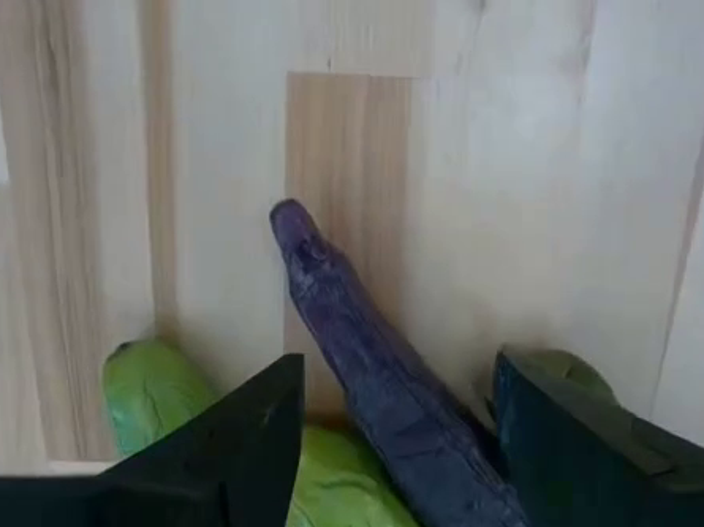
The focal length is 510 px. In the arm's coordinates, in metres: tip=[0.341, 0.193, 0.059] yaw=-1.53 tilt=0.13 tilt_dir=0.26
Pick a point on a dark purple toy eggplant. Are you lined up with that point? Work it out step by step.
Dark purple toy eggplant: at (383, 394)
Spot straight below the gripper: (389, 300)
Error right in the picture ≈ -0.002 m
Error up in the picture ≈ -0.022 m
Picture right, in the arm's axes = (cos(yaw), sin(yaw)) = (cos(-1.53), sin(-1.53)) = (0.041, -0.999)
Picture up, in the arm's axes = (-sin(yaw), cos(yaw)) = (0.999, 0.041)
Move = error right × picture right + error up × picture up = -0.002 × (0.041, -0.999) + (-0.022) × (0.999, 0.041) = (-0.022, 0.001) m
Goal = tip + move = (0.341, 0.193) + (-0.022, 0.001) = (0.319, 0.194) m
Distance to move = √((-0.022)² + 0.001²) = 0.022 m
Lined up (within 0.02 m)? 0.022 ≥ 0.02, so no
